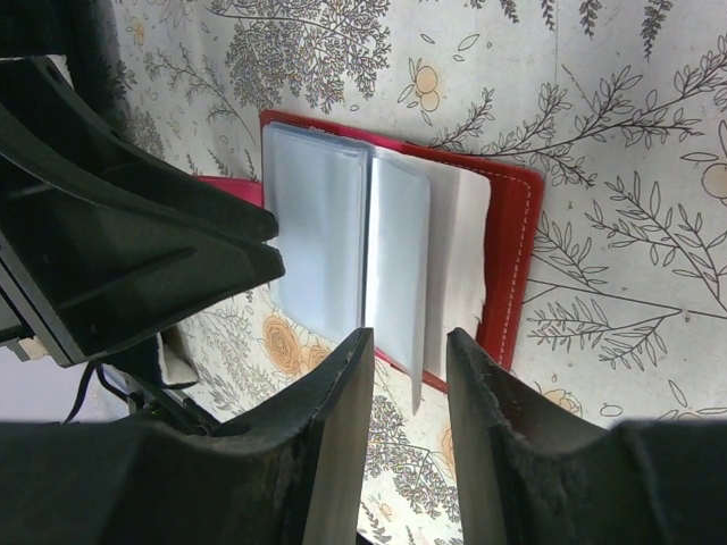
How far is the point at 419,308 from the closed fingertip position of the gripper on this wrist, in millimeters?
59

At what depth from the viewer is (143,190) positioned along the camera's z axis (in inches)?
9.05

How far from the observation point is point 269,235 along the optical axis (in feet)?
0.819

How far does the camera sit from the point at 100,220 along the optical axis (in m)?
0.182

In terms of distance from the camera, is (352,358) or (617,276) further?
(617,276)

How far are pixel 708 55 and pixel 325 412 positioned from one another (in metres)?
0.128

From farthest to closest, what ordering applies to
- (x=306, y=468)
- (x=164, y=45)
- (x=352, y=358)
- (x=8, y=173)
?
1. (x=164, y=45)
2. (x=8, y=173)
3. (x=352, y=358)
4. (x=306, y=468)

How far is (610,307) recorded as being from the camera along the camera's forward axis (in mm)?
154

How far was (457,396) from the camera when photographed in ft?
0.366

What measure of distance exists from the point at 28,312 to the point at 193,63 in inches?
7.23

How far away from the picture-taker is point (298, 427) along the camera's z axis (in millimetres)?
76

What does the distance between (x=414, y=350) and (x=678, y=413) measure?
105 mm

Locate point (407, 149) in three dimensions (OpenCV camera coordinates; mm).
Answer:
(18, -49, 196)

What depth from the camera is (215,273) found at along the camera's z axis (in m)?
0.201

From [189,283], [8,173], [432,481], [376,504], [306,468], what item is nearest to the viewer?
[306,468]

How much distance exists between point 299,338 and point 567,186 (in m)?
0.190

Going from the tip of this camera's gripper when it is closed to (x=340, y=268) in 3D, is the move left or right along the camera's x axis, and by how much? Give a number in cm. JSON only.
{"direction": "left", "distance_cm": 2.4}

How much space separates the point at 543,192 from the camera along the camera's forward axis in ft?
0.526

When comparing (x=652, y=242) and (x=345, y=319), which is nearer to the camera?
(x=652, y=242)

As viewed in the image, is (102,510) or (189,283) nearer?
(102,510)

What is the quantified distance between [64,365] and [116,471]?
181mm

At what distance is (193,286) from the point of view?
7.90 inches

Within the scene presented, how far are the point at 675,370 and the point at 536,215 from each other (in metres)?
0.066

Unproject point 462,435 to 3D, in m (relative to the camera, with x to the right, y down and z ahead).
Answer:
(0.021, 0.034, 0.100)

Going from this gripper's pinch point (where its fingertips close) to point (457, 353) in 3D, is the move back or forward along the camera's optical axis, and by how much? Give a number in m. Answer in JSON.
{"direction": "back", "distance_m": 0.030}

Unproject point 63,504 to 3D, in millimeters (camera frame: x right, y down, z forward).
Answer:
(-19, 14, 32)

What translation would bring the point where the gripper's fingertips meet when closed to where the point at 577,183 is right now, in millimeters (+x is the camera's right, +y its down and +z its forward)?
(55, -49, 3)
